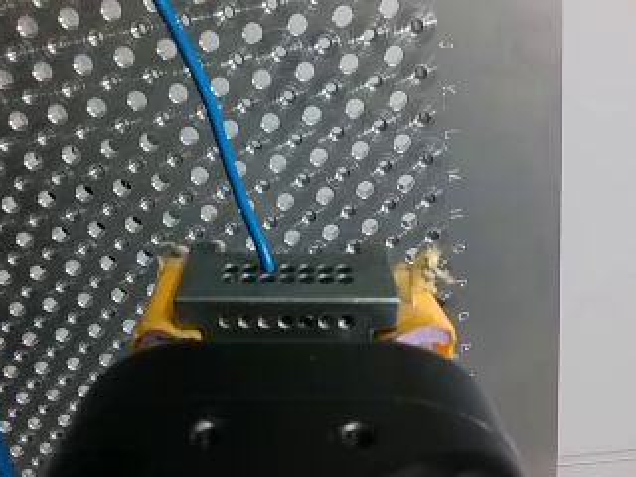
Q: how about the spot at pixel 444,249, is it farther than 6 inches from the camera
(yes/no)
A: yes
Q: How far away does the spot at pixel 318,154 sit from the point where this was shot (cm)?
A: 29.0 centimeters
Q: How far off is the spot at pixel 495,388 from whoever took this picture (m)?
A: 0.347 meters
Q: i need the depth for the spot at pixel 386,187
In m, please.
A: 0.297 meters
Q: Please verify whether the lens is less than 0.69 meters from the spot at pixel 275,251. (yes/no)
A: yes
